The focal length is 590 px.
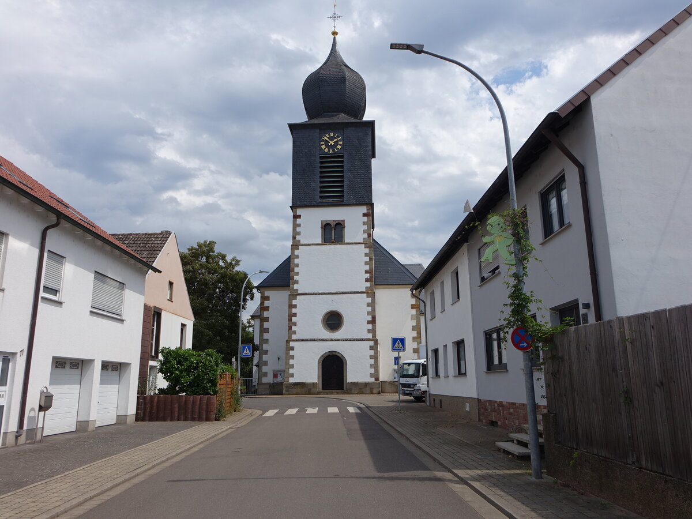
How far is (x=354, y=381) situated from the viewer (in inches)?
1484

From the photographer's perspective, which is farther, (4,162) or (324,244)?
(324,244)

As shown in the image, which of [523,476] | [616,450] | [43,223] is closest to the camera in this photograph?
[616,450]

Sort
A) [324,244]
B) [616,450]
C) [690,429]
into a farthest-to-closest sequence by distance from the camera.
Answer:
[324,244] > [616,450] > [690,429]

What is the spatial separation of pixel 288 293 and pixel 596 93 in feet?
114

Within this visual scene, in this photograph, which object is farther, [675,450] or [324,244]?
[324,244]

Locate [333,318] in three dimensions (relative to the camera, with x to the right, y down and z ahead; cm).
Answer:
(-82, 385, 3884)

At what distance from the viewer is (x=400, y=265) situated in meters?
44.4

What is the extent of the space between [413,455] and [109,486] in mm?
5433

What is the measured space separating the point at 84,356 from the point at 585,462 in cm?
1231

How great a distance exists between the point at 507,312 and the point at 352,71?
109 ft

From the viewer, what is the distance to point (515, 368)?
45.1ft

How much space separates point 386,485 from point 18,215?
30.3 ft

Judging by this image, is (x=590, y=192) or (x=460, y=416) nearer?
(x=590, y=192)

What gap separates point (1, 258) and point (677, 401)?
38.3 ft

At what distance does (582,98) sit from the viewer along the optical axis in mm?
9836

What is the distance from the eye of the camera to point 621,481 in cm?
632

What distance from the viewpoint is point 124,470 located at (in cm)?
927

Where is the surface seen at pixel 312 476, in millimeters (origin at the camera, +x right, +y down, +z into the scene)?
(-493, 3220, 8773)

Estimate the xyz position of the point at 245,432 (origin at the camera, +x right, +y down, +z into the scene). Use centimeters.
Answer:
(-263, 456, 1552)

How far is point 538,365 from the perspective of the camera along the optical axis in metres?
12.4

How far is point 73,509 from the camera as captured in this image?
686 cm

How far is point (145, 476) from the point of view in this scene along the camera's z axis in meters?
8.98
